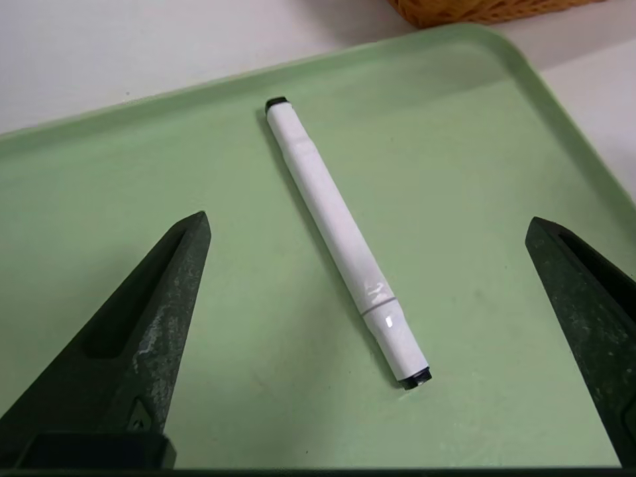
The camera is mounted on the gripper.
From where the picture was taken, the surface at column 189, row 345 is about 17.8cm away.
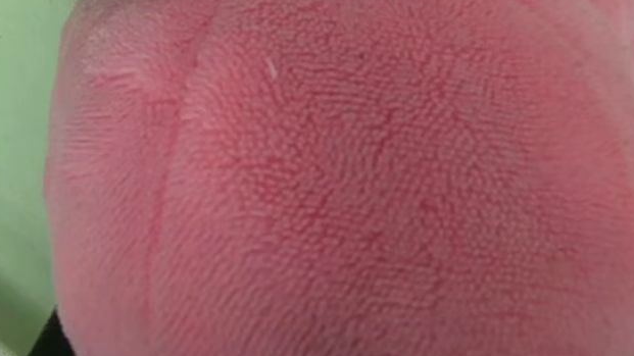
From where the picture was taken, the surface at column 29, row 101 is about 13.6cm away.
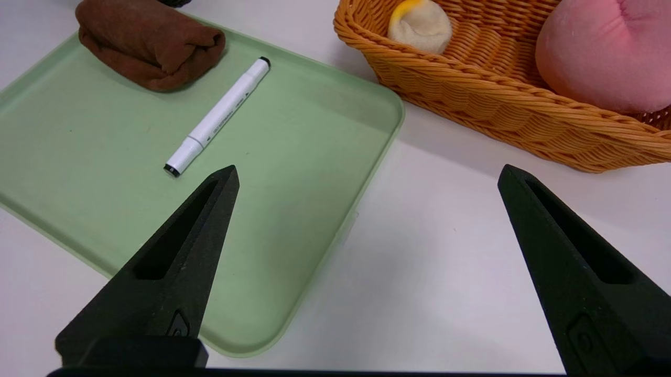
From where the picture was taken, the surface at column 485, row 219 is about 28.3cm away.
